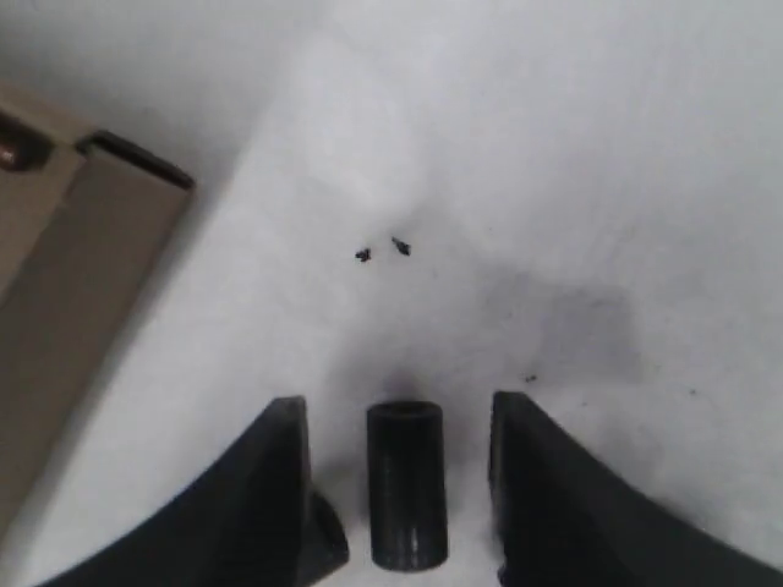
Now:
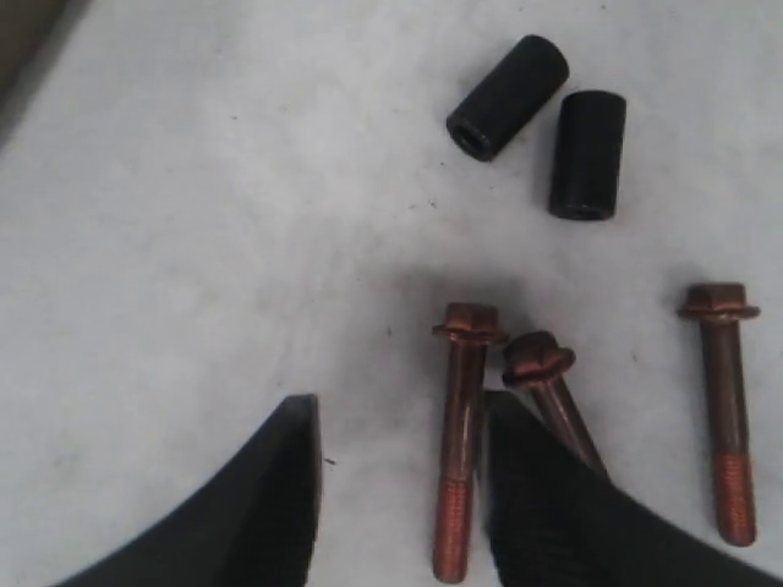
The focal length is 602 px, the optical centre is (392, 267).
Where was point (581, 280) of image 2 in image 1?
out of view
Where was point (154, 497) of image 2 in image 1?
out of view
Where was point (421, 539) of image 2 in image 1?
out of view
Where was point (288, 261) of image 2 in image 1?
out of view
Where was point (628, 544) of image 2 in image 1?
on the gripper
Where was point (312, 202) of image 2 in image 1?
out of view
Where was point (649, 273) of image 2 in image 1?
out of view
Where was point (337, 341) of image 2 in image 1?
out of view
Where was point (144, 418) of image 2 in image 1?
out of view
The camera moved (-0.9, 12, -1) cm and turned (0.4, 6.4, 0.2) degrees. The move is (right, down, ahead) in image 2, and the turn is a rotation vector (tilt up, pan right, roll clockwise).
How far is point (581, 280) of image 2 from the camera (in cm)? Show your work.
Same point in image 1: out of view, so can't triangulate
Depth by eye ≈ 17.9 cm
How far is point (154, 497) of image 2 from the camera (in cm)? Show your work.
Same point in image 1: out of view, so can't triangulate
Depth by eye ≈ 16.5 cm
